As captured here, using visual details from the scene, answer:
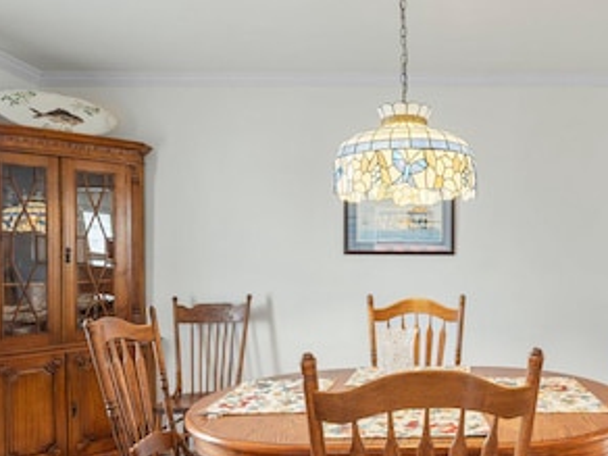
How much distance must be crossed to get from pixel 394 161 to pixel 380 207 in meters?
1.97

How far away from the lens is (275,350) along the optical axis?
406cm

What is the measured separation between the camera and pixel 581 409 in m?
1.86

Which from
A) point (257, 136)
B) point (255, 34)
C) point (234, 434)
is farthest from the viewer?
point (257, 136)

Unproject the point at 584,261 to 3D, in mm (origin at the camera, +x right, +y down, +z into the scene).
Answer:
(1827, 216, 3735)

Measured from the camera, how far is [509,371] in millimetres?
2498

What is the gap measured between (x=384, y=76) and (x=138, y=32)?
144cm

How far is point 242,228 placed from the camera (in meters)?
4.12

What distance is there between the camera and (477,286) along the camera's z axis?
385cm

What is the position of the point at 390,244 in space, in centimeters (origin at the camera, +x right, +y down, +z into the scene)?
(58, 11, 395)

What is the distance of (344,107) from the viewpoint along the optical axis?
4028 mm

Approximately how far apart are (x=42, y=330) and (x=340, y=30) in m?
2.24

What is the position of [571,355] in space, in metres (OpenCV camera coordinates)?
(1.73, 0.82, 3.71)

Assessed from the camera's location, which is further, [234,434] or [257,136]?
[257,136]

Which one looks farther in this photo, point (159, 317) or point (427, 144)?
point (159, 317)

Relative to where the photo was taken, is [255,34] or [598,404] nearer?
[598,404]

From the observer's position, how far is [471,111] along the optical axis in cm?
389

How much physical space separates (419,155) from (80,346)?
2.48 m

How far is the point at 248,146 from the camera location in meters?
4.13

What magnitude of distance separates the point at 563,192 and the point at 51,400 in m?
3.20

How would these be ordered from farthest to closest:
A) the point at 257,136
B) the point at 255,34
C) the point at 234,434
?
the point at 257,136 → the point at 255,34 → the point at 234,434

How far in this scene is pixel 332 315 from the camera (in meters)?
4.01

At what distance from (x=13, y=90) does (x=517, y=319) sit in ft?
10.5
